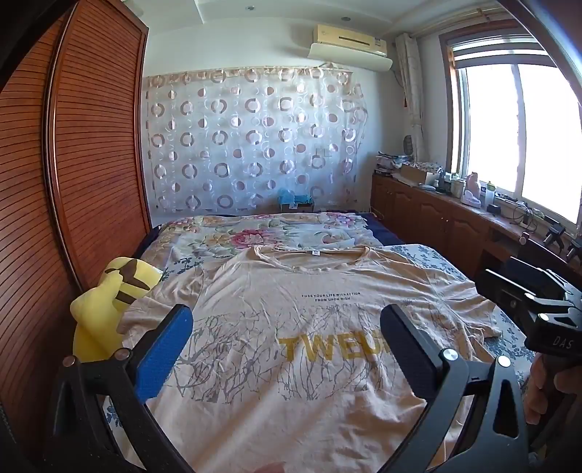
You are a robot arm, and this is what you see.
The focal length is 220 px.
[request] For the surface at (310, 226) and the surface at (298, 163), which is farther from the camera?
[reply] surface at (298, 163)
[request] The surface at (94, 257) vs the surface at (447, 332): is the first one farther from the camera? Answer yes or no.
[reply] Yes.
[request] Measure the surface at (94, 257) to the flat T-shirt near (291, 382), straight line. (Unit: meters) Digits only.
[reply] 0.883
[request] Can you estimate how far the surface at (278, 398) is from the surface at (298, 163), in meters? Digits only.
[reply] 2.101
